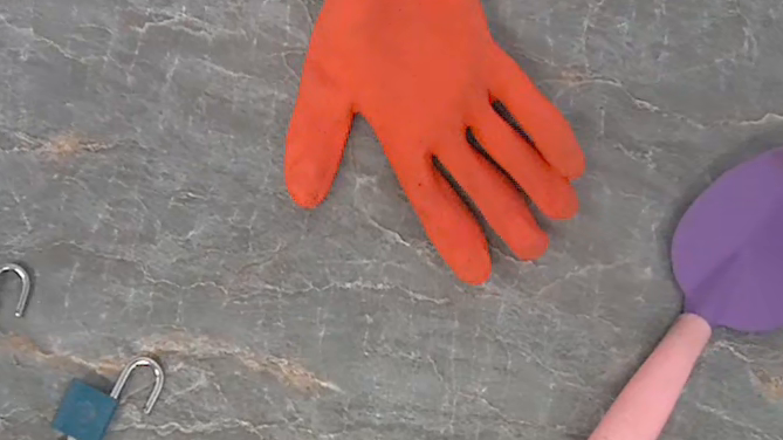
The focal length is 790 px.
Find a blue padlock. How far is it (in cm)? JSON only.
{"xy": [84, 412], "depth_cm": 37.8}
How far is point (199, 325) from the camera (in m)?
0.396
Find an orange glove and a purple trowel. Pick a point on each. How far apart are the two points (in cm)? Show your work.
Orange glove: at (405, 61), depth ≈ 39.9 cm
Purple trowel: at (756, 236), depth ≈ 40.0 cm
Gap in the image plane ≈ 19.6 cm
Depth gap = 40.0 - 39.9 = 0.1 cm
Distance = √(gap in the image plane² + depth gap²) = √(19.6² + 0.1²) = 19.6 cm
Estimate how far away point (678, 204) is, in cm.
41.2
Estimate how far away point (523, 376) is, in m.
0.395
